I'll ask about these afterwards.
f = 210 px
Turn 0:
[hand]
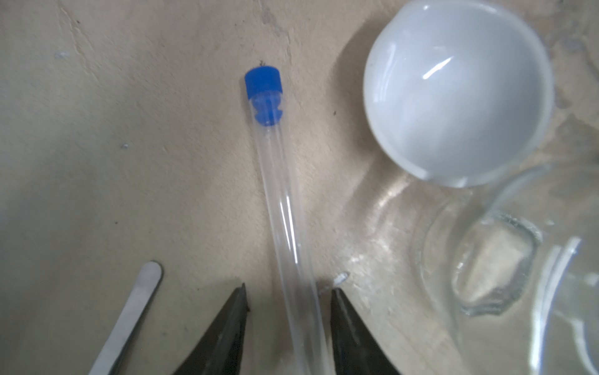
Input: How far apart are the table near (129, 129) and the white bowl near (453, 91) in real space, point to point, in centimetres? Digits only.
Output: 14.7
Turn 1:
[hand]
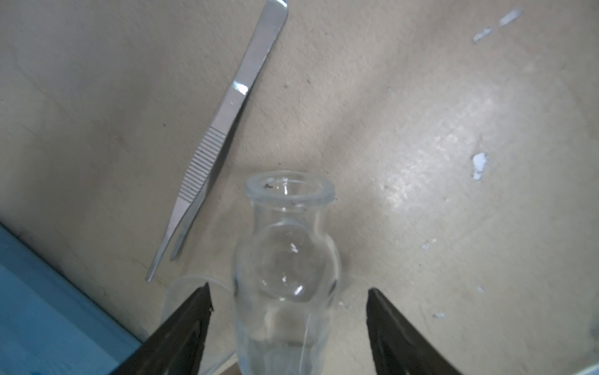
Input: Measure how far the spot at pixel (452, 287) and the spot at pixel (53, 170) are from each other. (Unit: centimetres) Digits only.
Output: 23.7
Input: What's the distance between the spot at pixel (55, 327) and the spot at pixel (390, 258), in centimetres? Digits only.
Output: 24.0
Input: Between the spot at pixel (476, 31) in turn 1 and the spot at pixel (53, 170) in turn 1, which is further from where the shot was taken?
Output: spot at pixel (53, 170) in turn 1
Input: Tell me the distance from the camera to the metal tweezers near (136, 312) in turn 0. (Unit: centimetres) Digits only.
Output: 9.9
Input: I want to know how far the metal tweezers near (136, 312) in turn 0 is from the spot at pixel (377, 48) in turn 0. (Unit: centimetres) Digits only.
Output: 14.8
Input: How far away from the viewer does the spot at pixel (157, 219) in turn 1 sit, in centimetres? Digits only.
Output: 12.6
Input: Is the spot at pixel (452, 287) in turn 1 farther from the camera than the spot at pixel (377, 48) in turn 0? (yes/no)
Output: Yes
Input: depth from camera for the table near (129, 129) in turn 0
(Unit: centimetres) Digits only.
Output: 10.2
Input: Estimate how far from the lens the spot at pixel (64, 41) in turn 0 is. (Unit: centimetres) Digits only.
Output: 10.3
